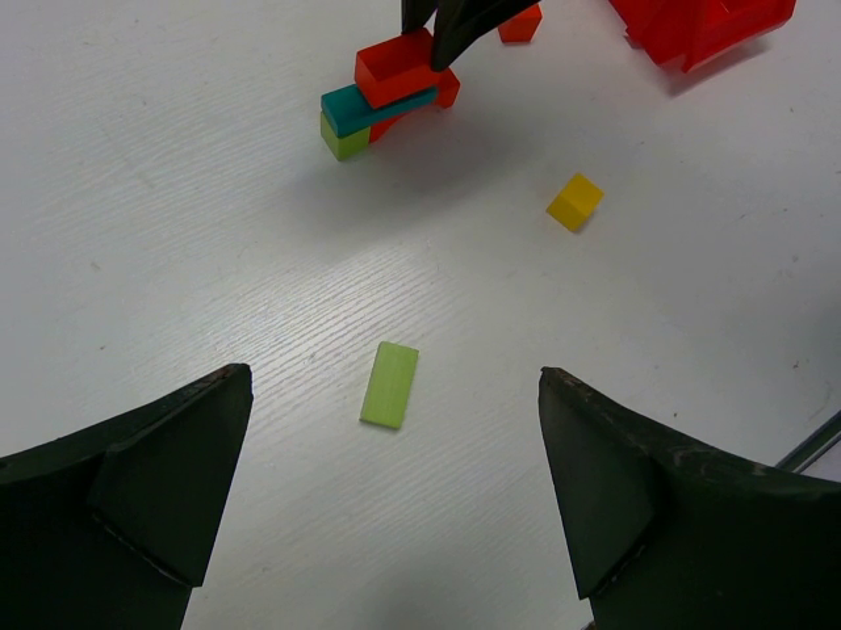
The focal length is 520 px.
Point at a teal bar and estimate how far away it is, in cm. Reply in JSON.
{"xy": [346, 108], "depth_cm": 32.9}
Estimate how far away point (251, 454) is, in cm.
30.3
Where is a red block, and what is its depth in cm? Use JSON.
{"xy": [392, 68], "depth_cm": 31.1}
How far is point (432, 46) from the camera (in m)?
0.291
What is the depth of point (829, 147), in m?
0.433
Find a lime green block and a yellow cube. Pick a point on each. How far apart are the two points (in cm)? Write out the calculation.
Lime green block: at (386, 397), depth ≈ 31.3 cm
Yellow cube: at (580, 197), depth ≈ 35.5 cm
Offset across the image ≈ 18.6 cm
Depth offset = 35.5 - 31.3 = 4.2 cm
Straight-line distance = √(offset across the image² + depth offset²) = √(18.6² + 4.2²) = 19.1 cm
